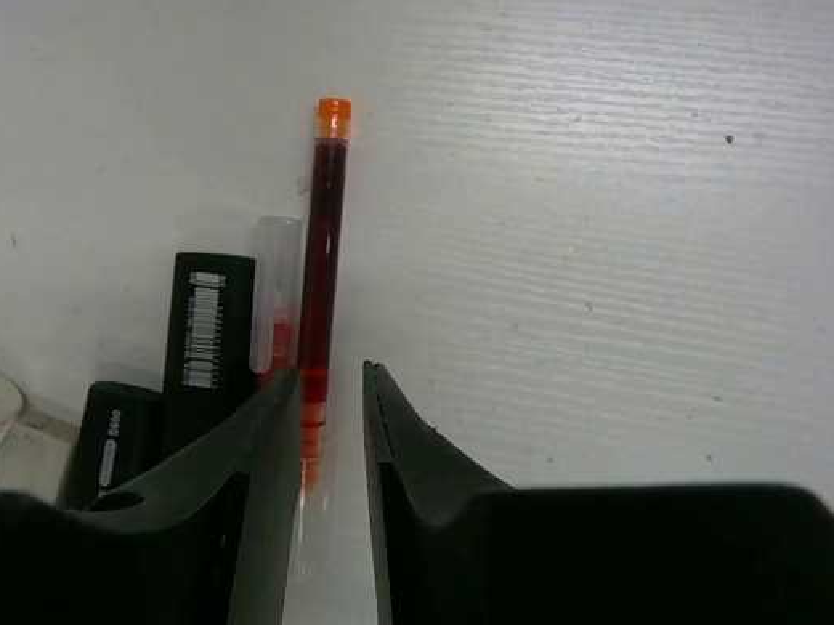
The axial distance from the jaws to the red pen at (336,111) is 7 cm.
